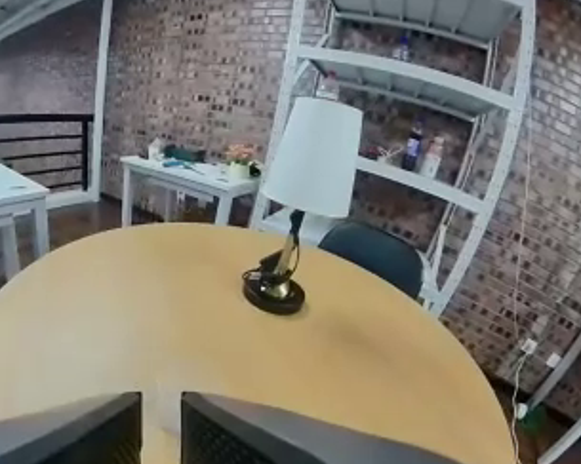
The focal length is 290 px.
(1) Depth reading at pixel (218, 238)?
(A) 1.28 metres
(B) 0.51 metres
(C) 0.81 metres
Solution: C
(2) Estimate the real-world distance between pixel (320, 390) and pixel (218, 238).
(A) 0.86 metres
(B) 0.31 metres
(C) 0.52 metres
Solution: C
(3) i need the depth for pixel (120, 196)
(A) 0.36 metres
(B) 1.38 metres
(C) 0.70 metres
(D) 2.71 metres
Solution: D
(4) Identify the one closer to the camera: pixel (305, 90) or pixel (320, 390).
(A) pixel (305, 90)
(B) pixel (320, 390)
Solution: B
